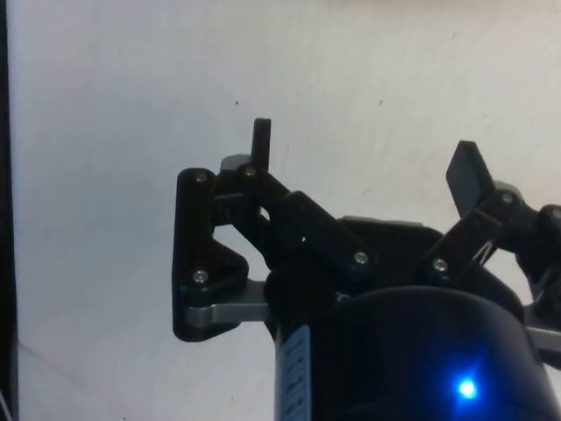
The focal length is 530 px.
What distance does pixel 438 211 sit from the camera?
0.480 meters

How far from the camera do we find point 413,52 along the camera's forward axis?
410 millimetres

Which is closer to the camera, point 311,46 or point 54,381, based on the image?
point 311,46

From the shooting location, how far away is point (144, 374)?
590 mm

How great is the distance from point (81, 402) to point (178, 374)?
0.406 ft

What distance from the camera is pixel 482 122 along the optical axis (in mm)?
437

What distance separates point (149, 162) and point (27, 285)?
0.192 metres

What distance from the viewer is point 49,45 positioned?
0.413 metres

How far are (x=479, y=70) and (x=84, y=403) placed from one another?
53.7cm

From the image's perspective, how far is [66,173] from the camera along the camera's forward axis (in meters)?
0.468

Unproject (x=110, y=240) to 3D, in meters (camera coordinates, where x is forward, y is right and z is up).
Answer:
(0.503, -0.161, -0.020)

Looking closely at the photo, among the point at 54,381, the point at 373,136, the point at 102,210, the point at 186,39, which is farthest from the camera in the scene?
the point at 54,381

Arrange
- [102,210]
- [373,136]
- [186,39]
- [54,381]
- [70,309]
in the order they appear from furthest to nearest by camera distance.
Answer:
[54,381]
[70,309]
[102,210]
[373,136]
[186,39]

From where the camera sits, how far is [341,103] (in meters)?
0.431

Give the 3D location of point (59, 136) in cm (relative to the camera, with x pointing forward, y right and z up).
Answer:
(45.1, -18.7, 7.0)

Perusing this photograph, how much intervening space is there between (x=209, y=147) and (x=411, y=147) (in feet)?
0.561

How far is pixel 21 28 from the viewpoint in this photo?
40.8cm

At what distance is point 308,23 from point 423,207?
7.47 inches

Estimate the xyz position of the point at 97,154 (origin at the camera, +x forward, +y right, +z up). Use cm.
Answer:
(45.9, -15.8, 5.6)

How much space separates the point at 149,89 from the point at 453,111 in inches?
9.66

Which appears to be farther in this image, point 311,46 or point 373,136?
point 373,136

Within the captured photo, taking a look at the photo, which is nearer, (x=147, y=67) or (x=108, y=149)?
(x=147, y=67)

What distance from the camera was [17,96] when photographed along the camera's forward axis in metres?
0.435
